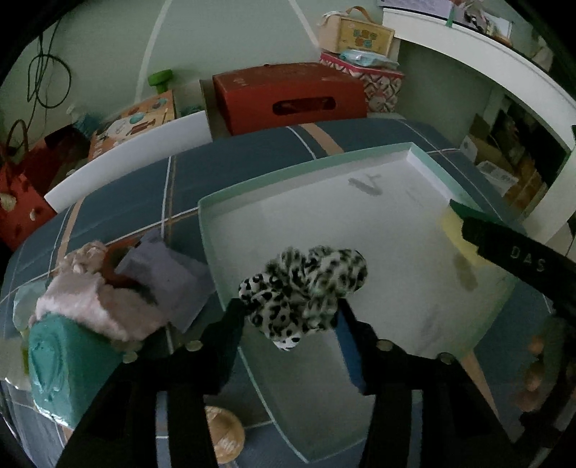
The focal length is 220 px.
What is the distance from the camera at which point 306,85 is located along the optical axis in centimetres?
37.7

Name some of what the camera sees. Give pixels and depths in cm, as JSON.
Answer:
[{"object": "leopard-print scrunchie", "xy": [304, 288], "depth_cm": 11.4}, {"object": "tray", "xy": [230, 192], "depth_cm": 20.4}]

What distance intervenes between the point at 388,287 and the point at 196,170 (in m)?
0.271

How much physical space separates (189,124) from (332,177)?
264 mm

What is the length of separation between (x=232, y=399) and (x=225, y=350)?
0.095 m

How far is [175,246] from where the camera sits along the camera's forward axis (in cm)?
20.5

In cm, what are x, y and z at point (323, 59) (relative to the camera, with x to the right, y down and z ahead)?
(11.2, -58.5, 49.6)

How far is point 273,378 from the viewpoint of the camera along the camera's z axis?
0.142 metres

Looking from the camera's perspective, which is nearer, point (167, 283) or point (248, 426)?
point (248, 426)

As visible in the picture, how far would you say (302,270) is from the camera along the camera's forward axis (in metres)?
0.115

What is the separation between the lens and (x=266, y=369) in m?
0.145

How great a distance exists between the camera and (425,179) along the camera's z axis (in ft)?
0.825

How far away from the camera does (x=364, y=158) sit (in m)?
0.244

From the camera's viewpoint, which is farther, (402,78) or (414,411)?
(402,78)

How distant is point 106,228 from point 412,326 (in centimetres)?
36.5

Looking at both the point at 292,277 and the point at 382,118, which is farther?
the point at 382,118

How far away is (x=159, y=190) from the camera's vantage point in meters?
0.252

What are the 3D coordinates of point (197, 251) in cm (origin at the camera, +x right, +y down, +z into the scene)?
(-8.6, 0.4, 20.1)
